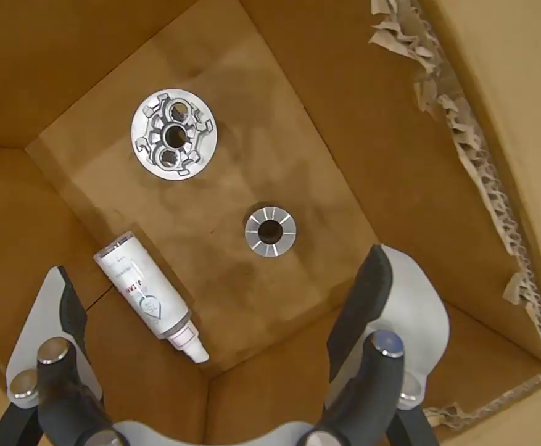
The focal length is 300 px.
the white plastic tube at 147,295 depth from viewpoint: 24.0 cm
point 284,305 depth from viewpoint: 29.6 cm
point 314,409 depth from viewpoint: 21.3 cm
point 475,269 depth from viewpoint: 17.1 cm
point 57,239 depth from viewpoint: 21.3 cm
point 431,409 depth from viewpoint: 17.0 cm
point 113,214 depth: 25.8 cm
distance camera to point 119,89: 24.0 cm
